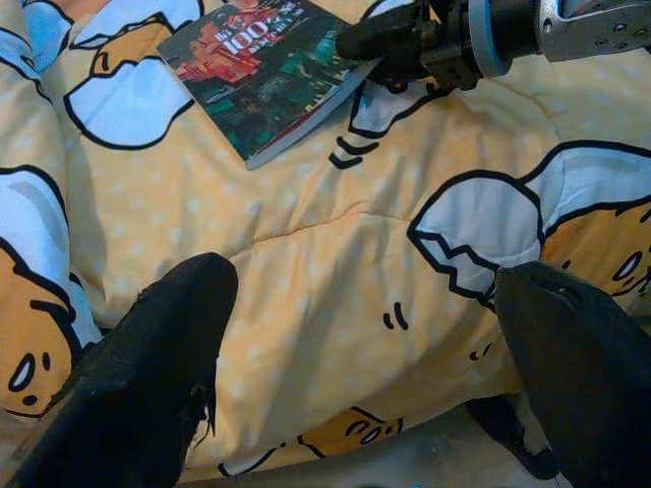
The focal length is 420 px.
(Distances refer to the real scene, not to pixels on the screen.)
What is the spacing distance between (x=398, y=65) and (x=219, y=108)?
0.157 metres

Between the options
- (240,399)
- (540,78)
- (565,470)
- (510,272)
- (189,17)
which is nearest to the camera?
(565,470)

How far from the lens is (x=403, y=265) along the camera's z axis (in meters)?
0.316

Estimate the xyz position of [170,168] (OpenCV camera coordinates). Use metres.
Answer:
(-0.130, -0.064, 0.343)

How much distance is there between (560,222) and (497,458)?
608 millimetres

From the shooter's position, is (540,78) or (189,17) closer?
(540,78)

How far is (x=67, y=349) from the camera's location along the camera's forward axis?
0.864 feet

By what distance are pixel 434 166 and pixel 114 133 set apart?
27.6cm

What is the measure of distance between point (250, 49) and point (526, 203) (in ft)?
0.920

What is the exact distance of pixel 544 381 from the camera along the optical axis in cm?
7.9

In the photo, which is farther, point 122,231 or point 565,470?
point 122,231

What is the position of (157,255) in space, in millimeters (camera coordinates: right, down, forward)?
(-128, 8, 311)

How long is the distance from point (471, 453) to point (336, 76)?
0.722m

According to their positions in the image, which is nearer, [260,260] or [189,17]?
[260,260]

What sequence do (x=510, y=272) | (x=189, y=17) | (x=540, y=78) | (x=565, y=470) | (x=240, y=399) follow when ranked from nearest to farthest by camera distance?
1. (x=565, y=470)
2. (x=510, y=272)
3. (x=240, y=399)
4. (x=540, y=78)
5. (x=189, y=17)

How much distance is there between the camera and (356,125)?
33.7 centimetres

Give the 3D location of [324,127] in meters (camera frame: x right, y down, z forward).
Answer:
(-0.003, -0.097, 0.342)

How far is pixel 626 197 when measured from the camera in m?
0.327

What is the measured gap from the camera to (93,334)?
0.281 m

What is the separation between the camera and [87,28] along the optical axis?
0.448m

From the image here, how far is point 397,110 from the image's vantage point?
1.111ft

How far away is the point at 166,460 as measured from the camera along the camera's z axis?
0.068 meters

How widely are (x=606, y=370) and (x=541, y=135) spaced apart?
0.304 m
